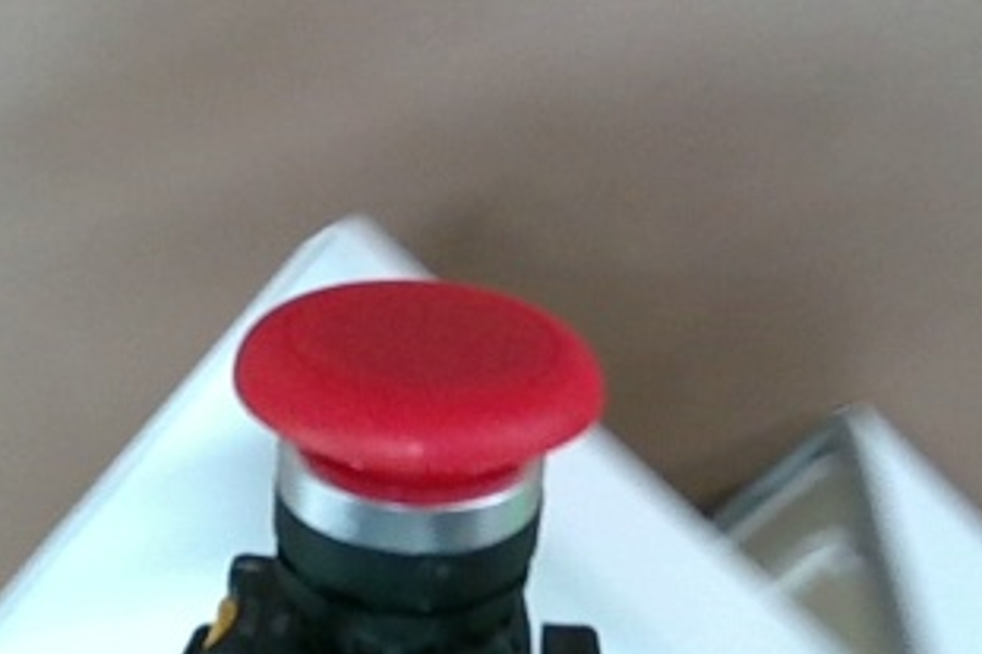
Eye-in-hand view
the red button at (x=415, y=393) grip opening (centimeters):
3.8
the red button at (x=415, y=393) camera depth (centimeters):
12.5
